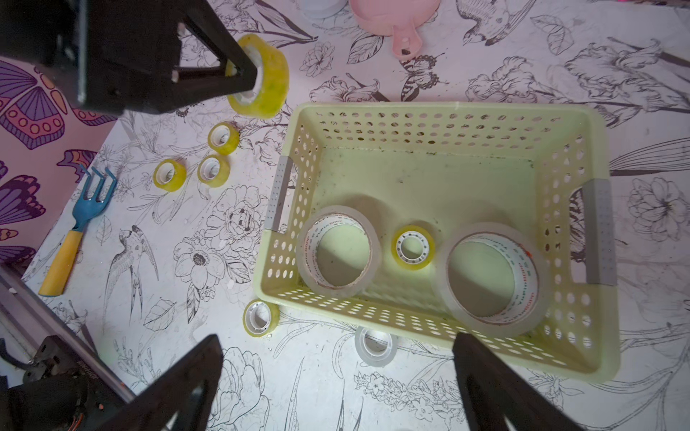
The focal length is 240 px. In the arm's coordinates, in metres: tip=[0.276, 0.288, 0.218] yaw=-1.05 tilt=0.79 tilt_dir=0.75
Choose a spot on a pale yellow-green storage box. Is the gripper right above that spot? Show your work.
Pale yellow-green storage box: at (451, 165)
Going straight down, the gripper lands at: (372, 319)
Gap right in the image ≈ 0.098 m
Gap up in the image ≈ 0.167 m
Image right, in the arm's axes = (cos(yaw), sin(yaw)) = (cos(-1.05), sin(-1.05)) = (0.498, -0.867)
Image up, in the arm's axes = (-sin(yaw), cos(yaw)) = (0.867, 0.498)
Move = gap right × image right + gap up × image up = 0.098 × (0.498, -0.867) + 0.167 × (0.867, 0.498) = (0.194, -0.002) m
Goal = tip + move = (0.276, 0.288) + (0.194, -0.002) = (0.470, 0.286) m
Length of the move = √(0.194² + (-0.002)²) = 0.194 m
Lined up (within 0.02 m)? 0.194 ≥ 0.02, so no
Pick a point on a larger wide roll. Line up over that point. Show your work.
Larger wide roll: at (521, 316)
Going straight down, the gripper lands at: (372, 319)
Gap right in the image ≈ 0.130 m
Gap up in the image ≈ 0.002 m
Image right, in the arm's axes = (cos(yaw), sin(yaw)) = (cos(-1.05), sin(-1.05)) = (0.498, -0.867)
Image up, in the arm's axes = (-sin(yaw), cos(yaw)) = (0.867, 0.498)
Move = gap right × image right + gap up × image up = 0.130 × (0.498, -0.867) + 0.002 × (0.867, 0.498) = (0.066, -0.112) m
Goal = tip + move = (0.276, 0.288) + (0.066, -0.112) = (0.342, 0.176) m
Length of the move = √(0.066² + (-0.112)²) = 0.130 m
Lined up already (within 0.02 m)? 0.130 ≥ 0.02, so no
